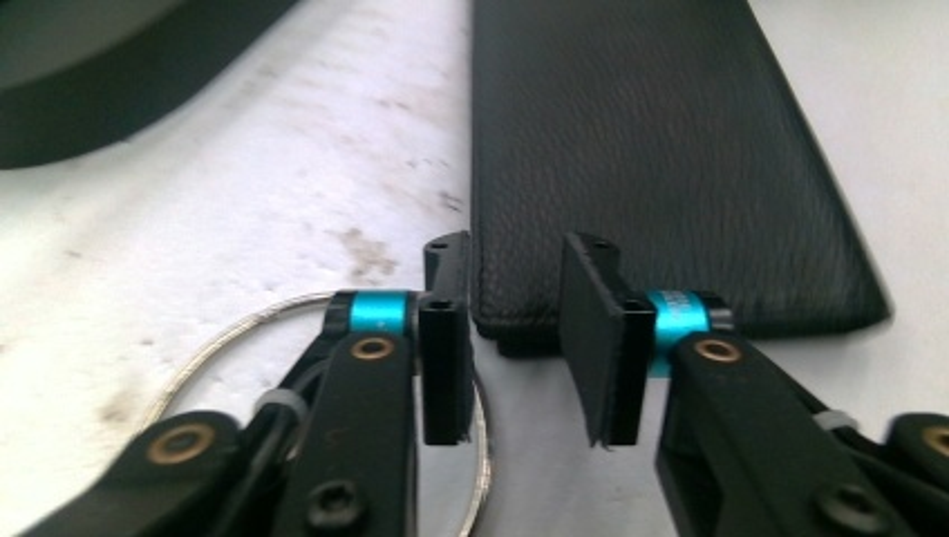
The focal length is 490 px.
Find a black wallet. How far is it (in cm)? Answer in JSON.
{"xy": [647, 151], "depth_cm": 13.6}
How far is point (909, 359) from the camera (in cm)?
11.9
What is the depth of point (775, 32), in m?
0.179
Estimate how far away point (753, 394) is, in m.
0.062
